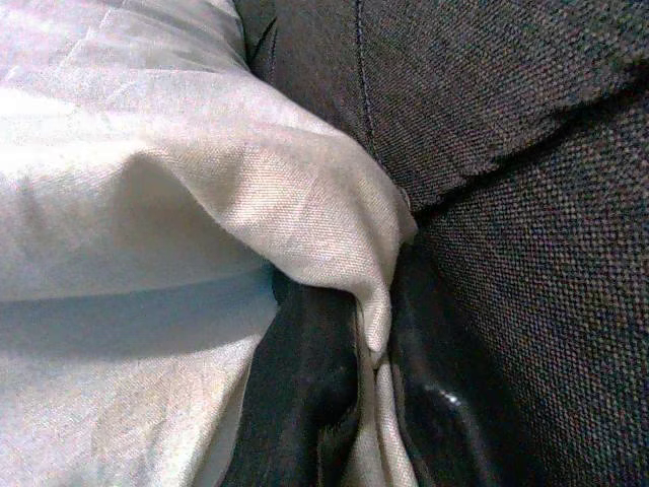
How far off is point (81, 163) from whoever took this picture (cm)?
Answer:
6.2 cm
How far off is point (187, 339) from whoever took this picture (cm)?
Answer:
8.8 cm
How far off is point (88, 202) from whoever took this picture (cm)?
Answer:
6.3 cm
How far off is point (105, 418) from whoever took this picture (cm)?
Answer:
8.0 cm
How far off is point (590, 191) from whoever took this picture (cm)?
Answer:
6.2 cm
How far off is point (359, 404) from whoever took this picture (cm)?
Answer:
6.6 cm
